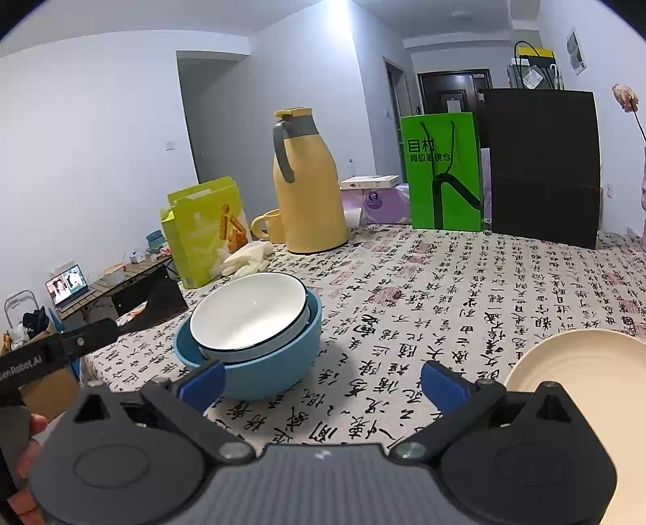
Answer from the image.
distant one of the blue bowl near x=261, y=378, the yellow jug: the yellow jug
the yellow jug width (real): 14 cm
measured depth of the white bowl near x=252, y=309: 32 cm
